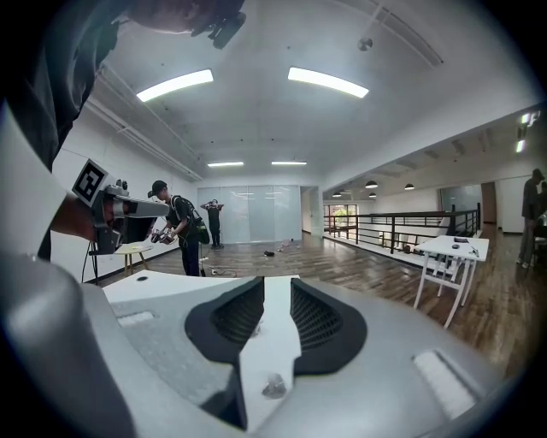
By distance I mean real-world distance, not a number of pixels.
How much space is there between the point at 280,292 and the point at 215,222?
4.037 m

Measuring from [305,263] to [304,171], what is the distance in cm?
398.3

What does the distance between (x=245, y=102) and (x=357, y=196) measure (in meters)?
4.977

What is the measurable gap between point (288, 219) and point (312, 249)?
1.818 m

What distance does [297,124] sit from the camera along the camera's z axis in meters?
3.206

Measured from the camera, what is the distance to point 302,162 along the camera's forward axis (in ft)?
13.281

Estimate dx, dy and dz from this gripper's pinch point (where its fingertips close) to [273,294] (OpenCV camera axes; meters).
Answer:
(-0.010, 0.229, 0.327)

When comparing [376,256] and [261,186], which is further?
[261,186]

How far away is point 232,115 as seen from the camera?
2.671 metres

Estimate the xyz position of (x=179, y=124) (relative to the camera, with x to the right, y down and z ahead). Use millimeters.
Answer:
(-2594, -2462, 2530)

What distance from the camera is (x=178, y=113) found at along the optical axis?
7.031 feet

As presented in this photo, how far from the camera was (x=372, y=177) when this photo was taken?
416.0 centimetres

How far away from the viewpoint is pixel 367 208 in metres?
4.426

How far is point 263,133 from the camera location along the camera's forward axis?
3605 millimetres

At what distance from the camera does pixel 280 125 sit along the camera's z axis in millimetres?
3250

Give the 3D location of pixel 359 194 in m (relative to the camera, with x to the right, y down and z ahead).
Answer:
(3.343, -0.930, 4.794)

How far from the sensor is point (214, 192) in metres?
4.831

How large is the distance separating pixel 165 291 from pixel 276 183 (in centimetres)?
503.0

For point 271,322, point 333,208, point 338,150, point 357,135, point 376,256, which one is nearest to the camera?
point 271,322

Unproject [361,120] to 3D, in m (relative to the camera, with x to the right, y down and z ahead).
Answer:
(2.220, -2.590, 2.639)

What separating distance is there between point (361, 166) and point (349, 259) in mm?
2482

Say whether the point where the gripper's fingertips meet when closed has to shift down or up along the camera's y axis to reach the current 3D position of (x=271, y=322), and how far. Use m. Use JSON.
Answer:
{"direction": "down", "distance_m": 0.231}

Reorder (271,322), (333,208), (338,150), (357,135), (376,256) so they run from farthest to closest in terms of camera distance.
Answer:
(333,208) > (338,150) > (357,135) > (376,256) > (271,322)

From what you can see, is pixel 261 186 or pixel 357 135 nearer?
pixel 357 135

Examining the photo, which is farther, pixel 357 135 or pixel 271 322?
pixel 357 135

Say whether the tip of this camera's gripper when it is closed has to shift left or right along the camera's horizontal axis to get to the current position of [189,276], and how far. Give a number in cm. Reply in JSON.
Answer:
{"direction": "left", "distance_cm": 42.7}

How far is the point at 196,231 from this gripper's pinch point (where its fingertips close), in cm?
182.2
